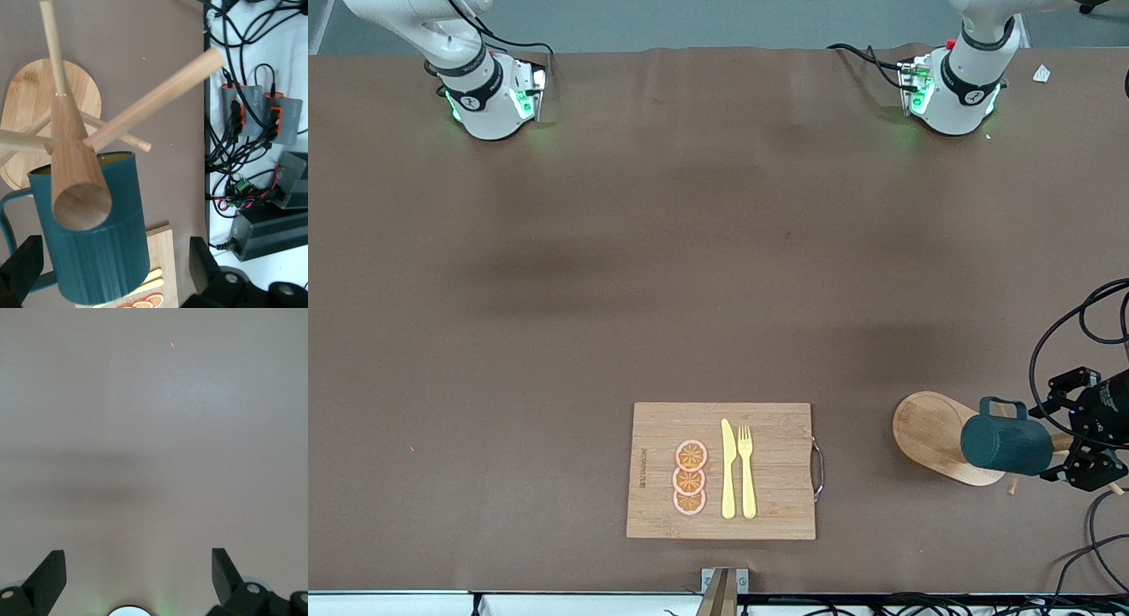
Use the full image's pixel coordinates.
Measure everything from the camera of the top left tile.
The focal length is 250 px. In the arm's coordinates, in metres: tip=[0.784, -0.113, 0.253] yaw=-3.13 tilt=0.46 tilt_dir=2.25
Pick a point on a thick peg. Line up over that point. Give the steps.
Thick peg: at (76, 174)
Where the gripper would land: (116, 250)
Gap right in the image ≈ -0.020 m
Gap up in the image ≈ 0.077 m
Image right, in the arm's axes = (cos(yaw), sin(yaw)) = (cos(-3.13), sin(-3.13)) = (-1.000, -0.012)
Image up, in the arm's axes = (-sin(yaw), cos(yaw)) = (0.012, -1.000)
Move = gap right * image right + gap up * image up = -0.020 * (-1.000, -0.012) + 0.077 * (0.012, -1.000) = (0.021, -0.077) m
Goal = tip + move = (0.784, -0.113) + (0.021, -0.077) = (0.805, -0.190) m
Length of the move = sqrt(0.021^2 + (-0.077)^2) = 0.080 m
Lined up already (within 0.02 m)? 0.080 >= 0.02, so no
